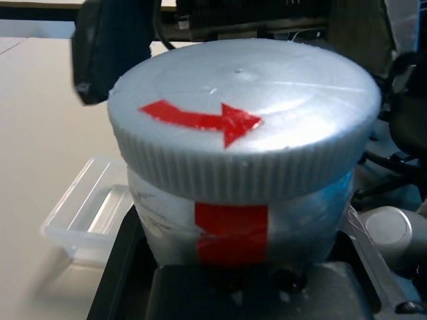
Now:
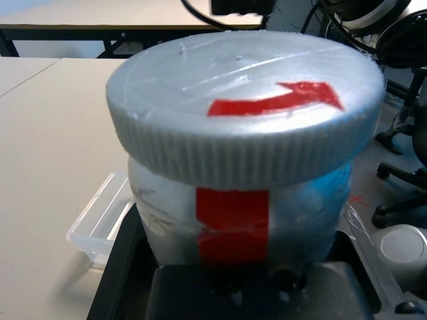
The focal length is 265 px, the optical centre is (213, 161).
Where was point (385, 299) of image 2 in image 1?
on the gripper
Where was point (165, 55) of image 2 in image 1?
moved
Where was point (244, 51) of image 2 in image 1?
moved
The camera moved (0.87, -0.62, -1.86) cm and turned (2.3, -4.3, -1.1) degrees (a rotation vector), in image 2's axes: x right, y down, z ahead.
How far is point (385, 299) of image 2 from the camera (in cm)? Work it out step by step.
Match in image 1: it moves with the camera, so can't triangulate
Estimated depth ≈ 6.3 cm
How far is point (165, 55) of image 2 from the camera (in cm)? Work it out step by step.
Match in image 1: it moved, so can't triangulate
Estimated depth ≈ 7.5 cm
